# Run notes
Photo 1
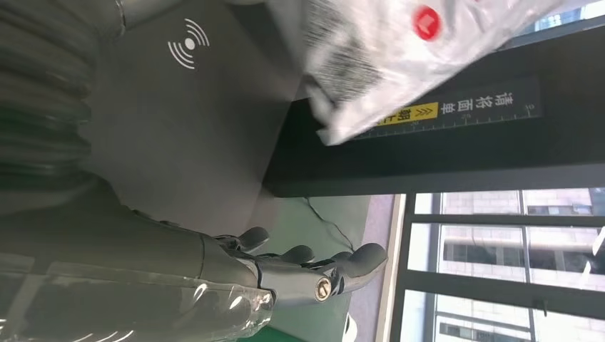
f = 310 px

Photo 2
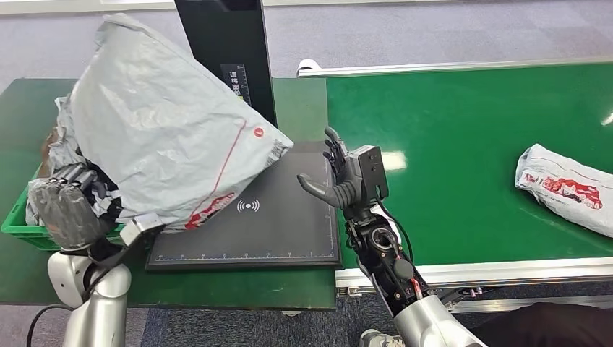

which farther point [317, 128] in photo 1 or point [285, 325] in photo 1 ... Point [285, 325] in photo 1
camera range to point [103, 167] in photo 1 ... 23.1 centimetres
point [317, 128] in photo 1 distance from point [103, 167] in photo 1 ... 22.0 centimetres
